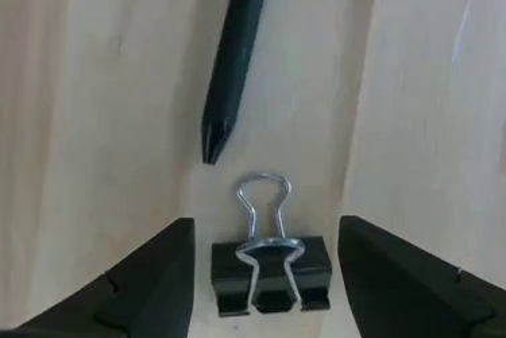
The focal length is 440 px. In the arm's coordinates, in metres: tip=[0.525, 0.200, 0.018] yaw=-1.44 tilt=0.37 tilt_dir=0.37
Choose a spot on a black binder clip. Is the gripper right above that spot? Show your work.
Black binder clip: at (270, 269)
Spot straight below the gripper: (276, 228)
Offset right in the image: about -0.001 m
Offset up in the image: about -0.010 m
Image right, in the arm's axes = (cos(yaw), sin(yaw)) = (cos(-1.44), sin(-1.44)) = (0.130, -0.991)
Image up, in the arm's axes = (-sin(yaw), cos(yaw)) = (0.991, 0.130)
Move = offset right * image right + offset up * image up = -0.001 * (0.130, -0.991) + (-0.010) * (0.991, 0.130) = (-0.010, 0.000) m
New position = tip + move = (0.525, 0.200) + (-0.010, 0.000) = (0.515, 0.200) m
Length of the move = sqrt((-0.010)^2 + 0.000^2) = 0.010 m
Lined up (within 0.02 m)? 0.010 < 0.02, so yes
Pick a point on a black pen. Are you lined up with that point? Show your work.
Black pen: at (216, 141)
Spot straight below the gripper: (276, 228)
Offset right in the image: about -0.018 m
Offset up in the image: about 0.026 m
Image right, in the arm's axes = (cos(yaw), sin(yaw)) = (cos(-1.44), sin(-1.44)) = (0.130, -0.991)
Image up, in the arm's axes = (-sin(yaw), cos(yaw)) = (0.991, 0.130)
Move = offset right * image right + offset up * image up = -0.018 * (0.130, -0.991) + 0.026 * (0.991, 0.130) = (0.023, 0.021) m
New position = tip + move = (0.525, 0.200) + (0.023, 0.021) = (0.548, 0.221) m
Length of the move = sqrt(0.023^2 + 0.021^2) = 0.031 m
Lined up (within 0.02 m)? 0.031 >= 0.02, so no
